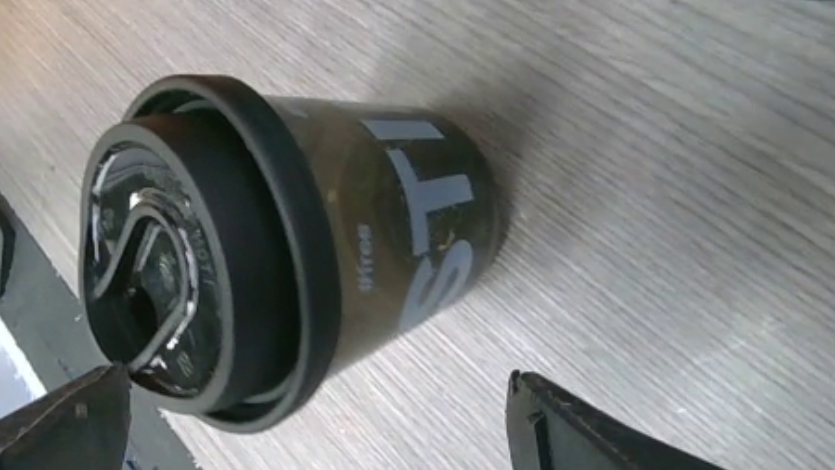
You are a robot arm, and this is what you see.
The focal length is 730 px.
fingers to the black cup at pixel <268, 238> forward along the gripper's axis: 0.022 metres.
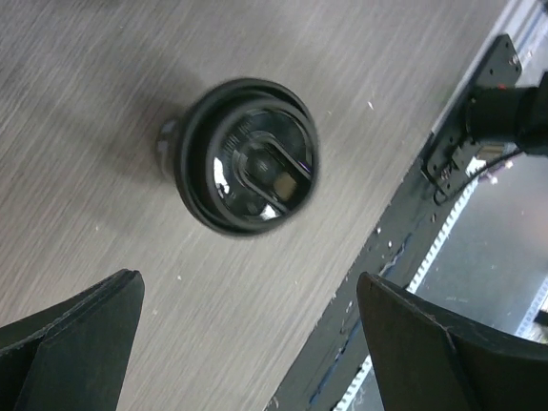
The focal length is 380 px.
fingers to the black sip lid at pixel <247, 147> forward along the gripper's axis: 0.076 metres.
